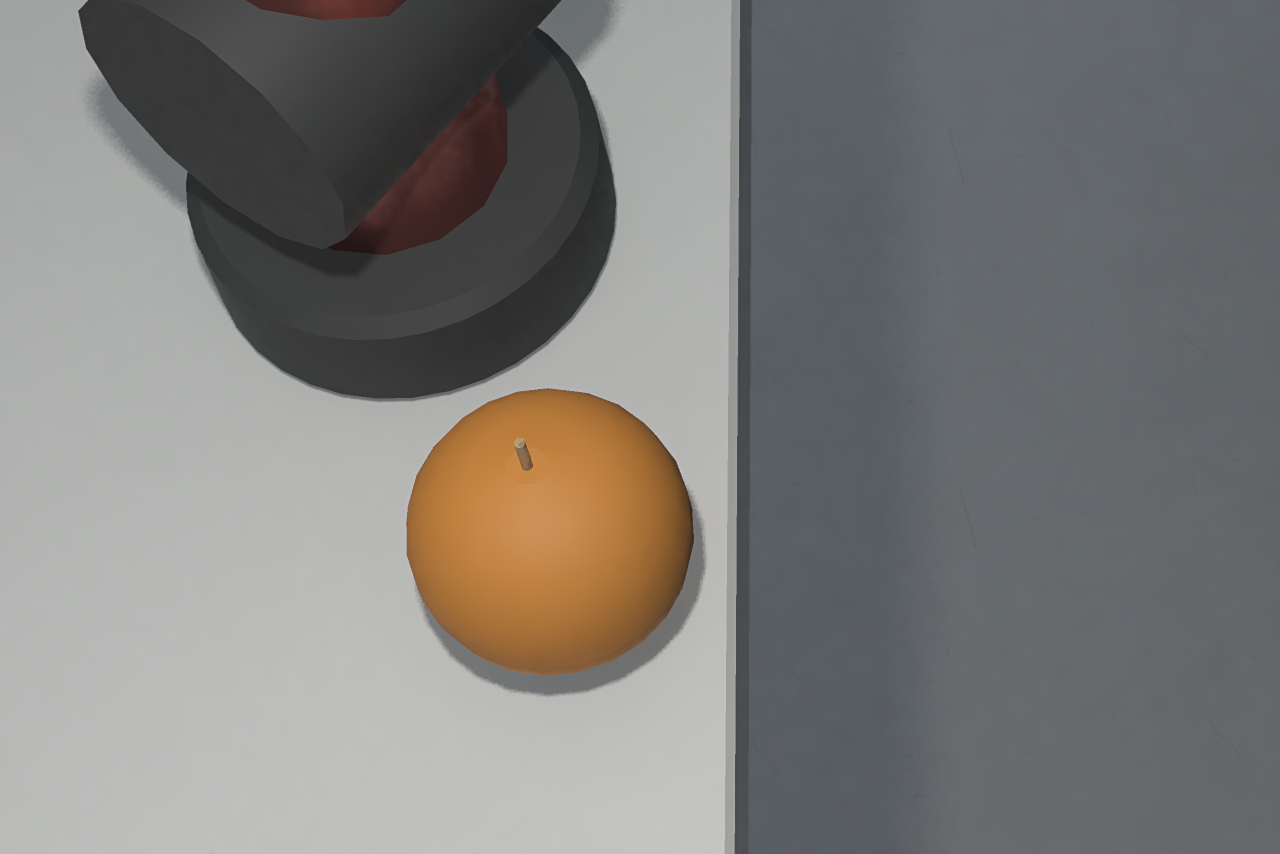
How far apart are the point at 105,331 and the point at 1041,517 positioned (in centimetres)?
101.4

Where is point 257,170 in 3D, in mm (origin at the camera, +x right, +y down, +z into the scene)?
(-86, -57, 784)

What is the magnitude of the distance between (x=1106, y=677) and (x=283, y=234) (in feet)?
3.390

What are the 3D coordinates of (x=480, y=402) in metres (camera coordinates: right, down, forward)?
(-0.039, -0.006, 0.848)

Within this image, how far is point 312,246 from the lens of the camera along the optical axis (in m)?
0.799

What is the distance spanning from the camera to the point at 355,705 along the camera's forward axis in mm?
811

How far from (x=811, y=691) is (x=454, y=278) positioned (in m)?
0.993

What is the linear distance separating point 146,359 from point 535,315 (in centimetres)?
10.2

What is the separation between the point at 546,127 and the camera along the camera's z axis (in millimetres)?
843

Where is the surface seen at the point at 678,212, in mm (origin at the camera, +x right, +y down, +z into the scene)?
(10, -53, 868)

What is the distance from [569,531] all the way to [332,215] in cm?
8.8

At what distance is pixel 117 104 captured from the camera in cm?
91.0

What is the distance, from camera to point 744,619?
0.828 meters

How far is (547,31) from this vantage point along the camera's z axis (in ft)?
2.960

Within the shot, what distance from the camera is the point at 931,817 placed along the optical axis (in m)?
1.749

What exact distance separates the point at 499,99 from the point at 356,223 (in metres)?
0.071

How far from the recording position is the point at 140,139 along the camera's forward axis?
2.963 feet

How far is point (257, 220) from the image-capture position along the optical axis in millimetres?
811
